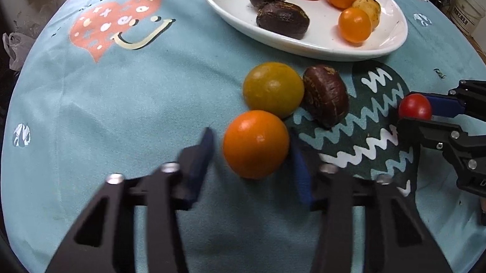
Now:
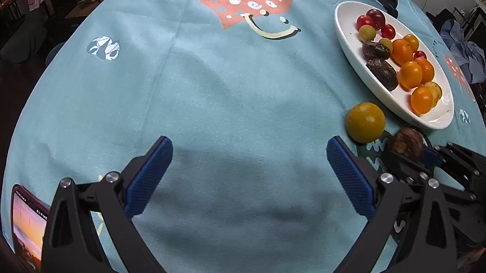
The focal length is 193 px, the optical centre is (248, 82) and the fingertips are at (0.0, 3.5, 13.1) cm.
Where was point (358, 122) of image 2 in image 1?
[254, 94]
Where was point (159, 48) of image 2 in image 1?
[52, 113]
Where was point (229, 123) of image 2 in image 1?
[114, 165]
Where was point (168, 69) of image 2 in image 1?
[61, 131]
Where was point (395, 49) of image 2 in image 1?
out of view
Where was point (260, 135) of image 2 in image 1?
[146, 167]
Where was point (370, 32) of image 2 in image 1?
out of view
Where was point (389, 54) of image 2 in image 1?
out of view
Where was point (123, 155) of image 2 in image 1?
[63, 227]
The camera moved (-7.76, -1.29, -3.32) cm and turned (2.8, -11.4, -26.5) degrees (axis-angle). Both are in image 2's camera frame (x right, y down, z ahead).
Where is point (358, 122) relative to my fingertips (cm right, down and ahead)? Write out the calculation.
Match in image 1: (254, 94)
Lens distortion: too large to triangulate
Depth ≈ 14.7 cm
Right of the camera ≈ 9.6 cm
Down from the camera ≈ 3.5 cm
Offset = (right, down, depth) - fingertips = (9.6, 3.5, 14.7) - (0.0, 3.5, 13.1) = (9.6, 0.0, 1.6) cm
If I closed now, would that point be between the fingertips? no
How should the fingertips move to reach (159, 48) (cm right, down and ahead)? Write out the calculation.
Match in image 1: (52, 113)
Lens distortion: too large to triangulate
Depth ≈ 18.9 cm
Right of the camera ≈ -9.6 cm
Down from the camera ≈ -3.7 cm
Offset = (right, down, depth) - fingertips = (-9.6, -3.7, 18.9) - (0.0, 3.5, 13.1) = (-9.6, -7.2, 5.8) cm
If I closed now, would that point be between the fingertips? no
